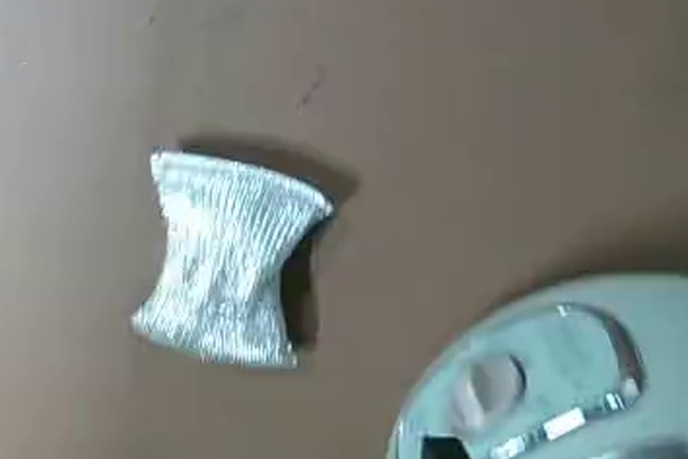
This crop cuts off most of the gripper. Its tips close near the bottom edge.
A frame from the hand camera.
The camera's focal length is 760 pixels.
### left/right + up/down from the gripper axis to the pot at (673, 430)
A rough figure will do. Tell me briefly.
Go 16 cm to the right and 5 cm down.

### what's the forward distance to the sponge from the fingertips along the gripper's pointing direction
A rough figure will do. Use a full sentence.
The remaining forward travel before the fingers are even with the sponge is 24 cm.

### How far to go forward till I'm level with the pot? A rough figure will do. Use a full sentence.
Depth-wise, along the approach, the pot lies in front of the fingers by 11 cm.

